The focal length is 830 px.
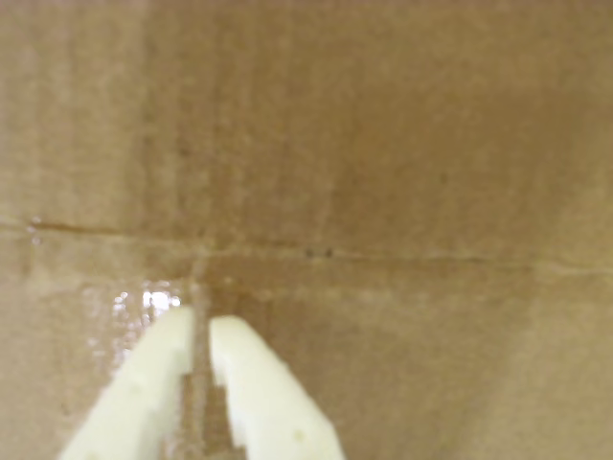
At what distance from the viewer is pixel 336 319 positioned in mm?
98

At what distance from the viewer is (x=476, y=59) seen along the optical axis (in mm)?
90

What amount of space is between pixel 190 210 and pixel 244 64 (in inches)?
0.70

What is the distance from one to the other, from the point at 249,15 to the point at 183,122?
1.4 centimetres

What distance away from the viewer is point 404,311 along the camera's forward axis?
0.10m

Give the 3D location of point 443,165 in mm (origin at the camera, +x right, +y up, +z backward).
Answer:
(16, 7, -93)

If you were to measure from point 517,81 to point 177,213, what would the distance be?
0.04 m

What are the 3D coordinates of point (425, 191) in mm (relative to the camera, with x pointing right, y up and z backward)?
(14, 4, -94)

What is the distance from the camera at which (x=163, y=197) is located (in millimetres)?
90

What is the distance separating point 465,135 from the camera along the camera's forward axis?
93 millimetres

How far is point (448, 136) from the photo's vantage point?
0.09 metres

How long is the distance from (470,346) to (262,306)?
1.08 inches

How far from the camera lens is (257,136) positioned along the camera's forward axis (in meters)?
0.09

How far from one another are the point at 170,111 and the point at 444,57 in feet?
0.10

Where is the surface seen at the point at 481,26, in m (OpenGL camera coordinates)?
(0.020, 0.023, -0.090)

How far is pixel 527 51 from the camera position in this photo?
0.09 m

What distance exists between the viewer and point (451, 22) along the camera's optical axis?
89 mm
